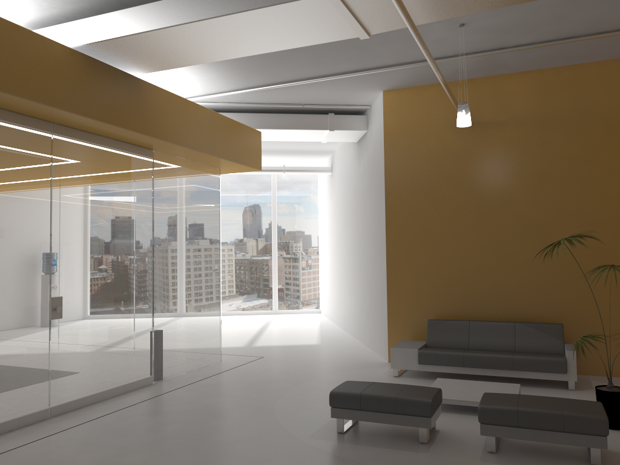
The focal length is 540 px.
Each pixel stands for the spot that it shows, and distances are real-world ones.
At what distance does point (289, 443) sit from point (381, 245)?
4.75 m

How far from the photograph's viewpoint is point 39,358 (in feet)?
19.1

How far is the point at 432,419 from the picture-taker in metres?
4.95

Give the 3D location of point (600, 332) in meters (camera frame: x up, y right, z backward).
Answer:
(-1.41, 4.11, -7.59)

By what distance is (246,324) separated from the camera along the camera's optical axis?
14.1 metres

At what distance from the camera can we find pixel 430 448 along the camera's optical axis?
4.82 meters

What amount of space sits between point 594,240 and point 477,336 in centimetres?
216

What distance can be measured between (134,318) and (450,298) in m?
4.73

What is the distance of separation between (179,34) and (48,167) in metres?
2.11

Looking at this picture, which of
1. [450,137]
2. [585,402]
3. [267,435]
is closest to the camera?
[585,402]

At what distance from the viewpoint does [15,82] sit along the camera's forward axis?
16.7ft

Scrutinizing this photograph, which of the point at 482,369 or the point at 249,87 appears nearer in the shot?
the point at 482,369

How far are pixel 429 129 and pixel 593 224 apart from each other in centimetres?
280

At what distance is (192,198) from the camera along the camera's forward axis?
27.7 ft

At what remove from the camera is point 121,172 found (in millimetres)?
7041

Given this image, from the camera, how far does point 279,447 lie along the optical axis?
4901mm

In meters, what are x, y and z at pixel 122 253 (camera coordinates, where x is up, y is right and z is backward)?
(-0.27, -2.45, -7.01)

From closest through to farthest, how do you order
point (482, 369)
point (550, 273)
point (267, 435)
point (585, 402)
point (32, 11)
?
1. point (585, 402)
2. point (267, 435)
3. point (32, 11)
4. point (482, 369)
5. point (550, 273)

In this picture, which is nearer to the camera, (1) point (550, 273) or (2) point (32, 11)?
(2) point (32, 11)

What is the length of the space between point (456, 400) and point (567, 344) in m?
2.42

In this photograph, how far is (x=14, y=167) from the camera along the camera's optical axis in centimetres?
561

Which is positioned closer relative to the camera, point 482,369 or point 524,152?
point 482,369

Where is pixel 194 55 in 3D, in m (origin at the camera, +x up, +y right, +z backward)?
(2.01, -1.31, -6.09)
